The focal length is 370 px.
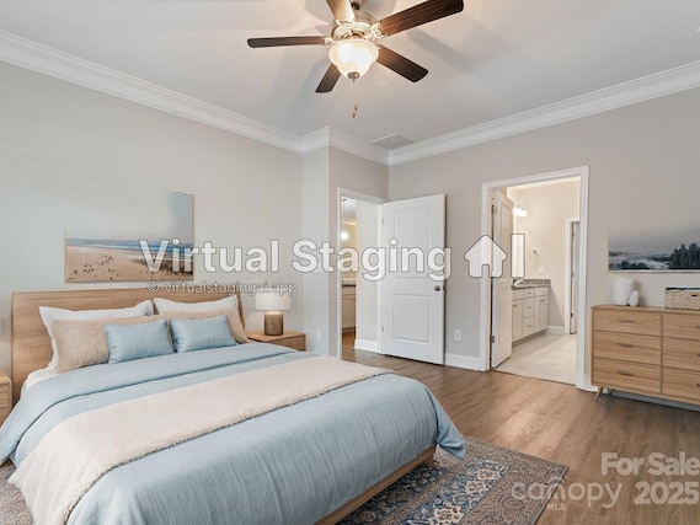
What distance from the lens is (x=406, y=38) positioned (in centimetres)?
265

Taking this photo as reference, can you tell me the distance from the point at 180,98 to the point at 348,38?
208 cm

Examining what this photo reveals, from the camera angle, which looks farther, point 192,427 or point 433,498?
point 433,498

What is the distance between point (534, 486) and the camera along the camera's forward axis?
83.5 inches

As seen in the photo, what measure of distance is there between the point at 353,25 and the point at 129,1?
1415mm

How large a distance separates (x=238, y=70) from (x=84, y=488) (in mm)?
2962

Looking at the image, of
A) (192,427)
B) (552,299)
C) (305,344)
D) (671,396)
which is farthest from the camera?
(552,299)

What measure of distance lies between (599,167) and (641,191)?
1.34ft

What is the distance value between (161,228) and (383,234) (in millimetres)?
2859

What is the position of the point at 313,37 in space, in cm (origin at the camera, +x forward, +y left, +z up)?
(210, 21, 127)

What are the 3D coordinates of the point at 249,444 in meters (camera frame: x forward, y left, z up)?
(1.41, 0.39, -0.70)

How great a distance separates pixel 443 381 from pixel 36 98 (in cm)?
437

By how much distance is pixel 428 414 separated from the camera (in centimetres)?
215

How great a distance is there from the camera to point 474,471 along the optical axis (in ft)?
7.44

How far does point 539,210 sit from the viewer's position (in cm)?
717

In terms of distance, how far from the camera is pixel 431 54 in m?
2.85

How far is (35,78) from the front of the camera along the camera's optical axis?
2.70 m

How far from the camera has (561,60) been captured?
2976mm

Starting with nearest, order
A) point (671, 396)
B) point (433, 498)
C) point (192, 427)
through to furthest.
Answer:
point (192, 427)
point (433, 498)
point (671, 396)

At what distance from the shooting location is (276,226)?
4365mm

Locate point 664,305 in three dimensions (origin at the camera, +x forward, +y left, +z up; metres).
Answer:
(3.35, -2.72, -0.37)

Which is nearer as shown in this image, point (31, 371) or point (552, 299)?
point (31, 371)
